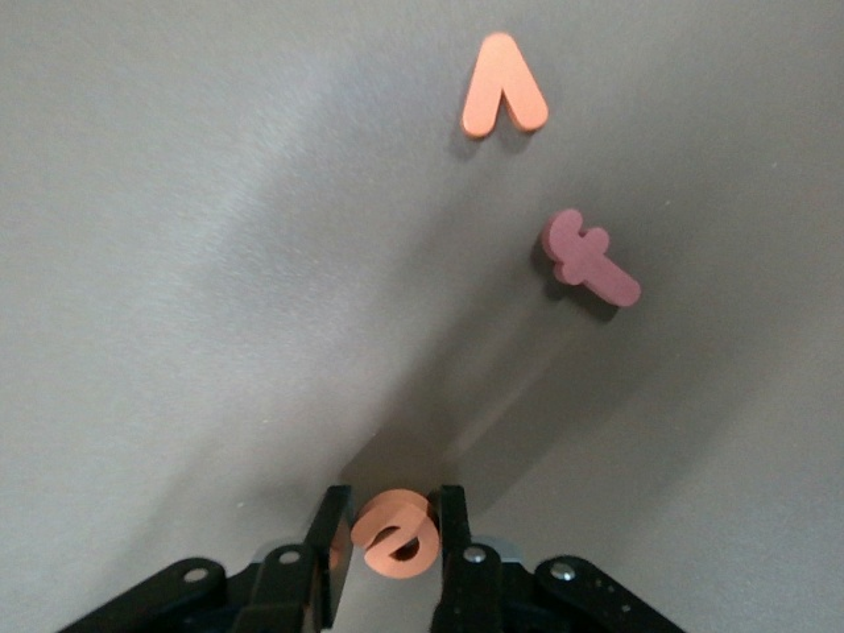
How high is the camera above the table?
It's 14.8cm up.
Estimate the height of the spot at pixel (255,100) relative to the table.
Its height is 0.0cm.
